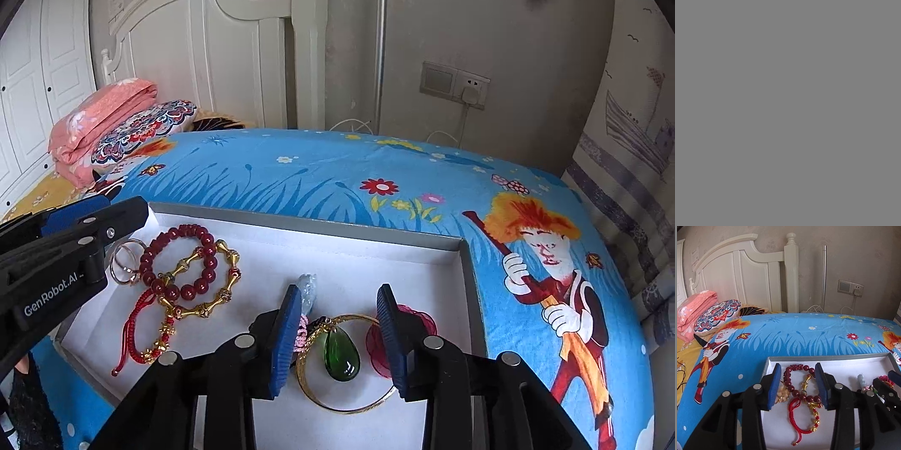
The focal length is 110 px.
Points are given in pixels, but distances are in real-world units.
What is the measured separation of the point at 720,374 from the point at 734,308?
48.5 centimetres

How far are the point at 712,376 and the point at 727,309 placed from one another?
469 mm

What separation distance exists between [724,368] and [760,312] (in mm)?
524

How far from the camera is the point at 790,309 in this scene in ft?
2.45

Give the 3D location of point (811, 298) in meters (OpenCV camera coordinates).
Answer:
(0.151, -0.280, 0.710)

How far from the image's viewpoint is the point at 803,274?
2.052 feet

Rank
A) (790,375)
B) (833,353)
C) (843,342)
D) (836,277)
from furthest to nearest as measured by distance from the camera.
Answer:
(836,277) → (843,342) → (833,353) → (790,375)

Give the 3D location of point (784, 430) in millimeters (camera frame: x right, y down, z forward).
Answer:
(-11, 143, 123)

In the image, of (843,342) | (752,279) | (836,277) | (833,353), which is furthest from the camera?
(752,279)

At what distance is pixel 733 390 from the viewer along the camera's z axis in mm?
182

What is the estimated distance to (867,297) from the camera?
1.829 feet

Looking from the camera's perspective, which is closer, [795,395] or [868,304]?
[795,395]

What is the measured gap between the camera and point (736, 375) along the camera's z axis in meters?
0.21

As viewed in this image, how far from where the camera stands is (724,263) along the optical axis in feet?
2.13

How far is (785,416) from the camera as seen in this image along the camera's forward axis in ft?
0.47

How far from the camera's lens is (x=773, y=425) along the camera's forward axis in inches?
5.09

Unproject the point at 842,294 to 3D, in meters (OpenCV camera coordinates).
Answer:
(0.355, -0.293, 0.619)

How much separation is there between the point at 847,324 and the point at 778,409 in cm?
33.7

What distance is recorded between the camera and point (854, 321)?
35.0 centimetres

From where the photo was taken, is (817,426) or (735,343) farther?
(735,343)

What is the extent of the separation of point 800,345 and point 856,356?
0.469 feet

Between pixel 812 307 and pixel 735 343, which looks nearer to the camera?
pixel 735 343

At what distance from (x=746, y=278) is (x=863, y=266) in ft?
2.75
